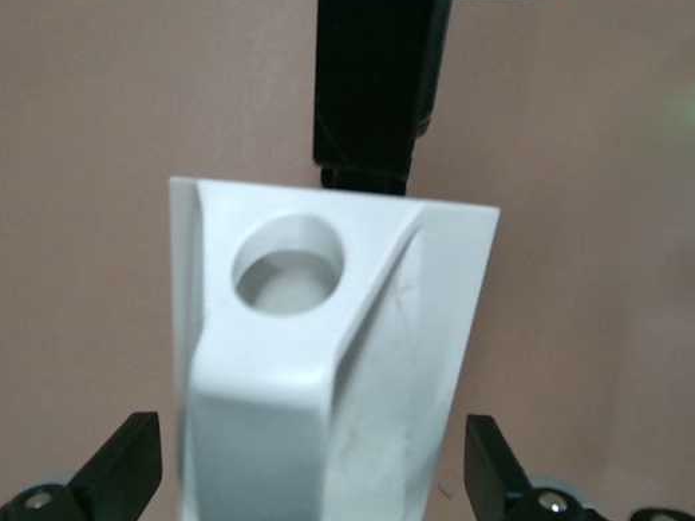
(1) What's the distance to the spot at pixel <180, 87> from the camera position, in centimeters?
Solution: 53.5 cm
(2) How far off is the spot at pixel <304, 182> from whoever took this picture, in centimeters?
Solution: 54.4 cm
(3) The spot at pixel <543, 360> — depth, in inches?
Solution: 22.1 in
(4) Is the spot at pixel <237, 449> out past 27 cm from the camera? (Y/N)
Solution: N
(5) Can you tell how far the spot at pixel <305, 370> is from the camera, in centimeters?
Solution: 13.1 cm
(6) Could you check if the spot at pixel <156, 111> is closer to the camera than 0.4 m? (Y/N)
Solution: N
